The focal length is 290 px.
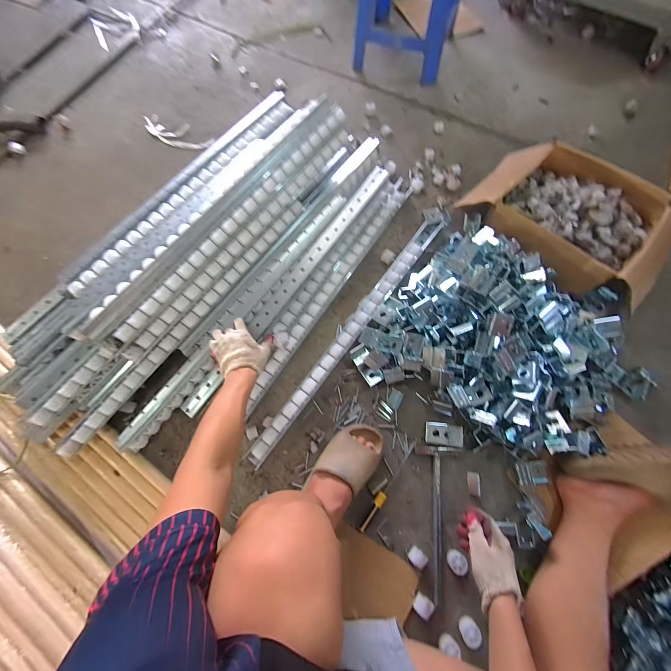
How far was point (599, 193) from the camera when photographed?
759mm

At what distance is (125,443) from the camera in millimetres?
632

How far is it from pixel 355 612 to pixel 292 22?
6.524ft

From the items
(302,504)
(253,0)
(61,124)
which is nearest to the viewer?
(302,504)

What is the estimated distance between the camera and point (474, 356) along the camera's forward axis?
64.0 centimetres

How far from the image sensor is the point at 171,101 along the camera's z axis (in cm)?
108.5

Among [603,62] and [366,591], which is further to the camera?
[603,62]

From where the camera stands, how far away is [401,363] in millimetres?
704

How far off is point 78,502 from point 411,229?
108.6cm

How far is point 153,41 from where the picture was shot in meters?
1.198

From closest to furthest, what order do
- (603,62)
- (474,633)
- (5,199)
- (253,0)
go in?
(474,633), (5,199), (603,62), (253,0)

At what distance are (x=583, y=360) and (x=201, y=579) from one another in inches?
33.03

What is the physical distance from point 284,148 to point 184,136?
56.8 cm

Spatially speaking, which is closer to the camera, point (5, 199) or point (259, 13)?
point (5, 199)

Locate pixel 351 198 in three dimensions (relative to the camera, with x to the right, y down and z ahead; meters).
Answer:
(0.044, -0.382, 0.817)

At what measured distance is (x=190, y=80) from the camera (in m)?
1.131

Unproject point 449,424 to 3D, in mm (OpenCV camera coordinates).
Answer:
(271, 213, 699)

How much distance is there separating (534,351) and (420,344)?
237 mm

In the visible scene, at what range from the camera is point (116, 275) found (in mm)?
715

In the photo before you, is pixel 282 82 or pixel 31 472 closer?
pixel 31 472

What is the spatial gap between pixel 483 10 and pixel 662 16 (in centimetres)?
62.4

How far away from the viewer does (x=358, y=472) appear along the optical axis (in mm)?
601

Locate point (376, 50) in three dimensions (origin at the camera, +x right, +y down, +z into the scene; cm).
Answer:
(15.5, -107.2, 110.2)
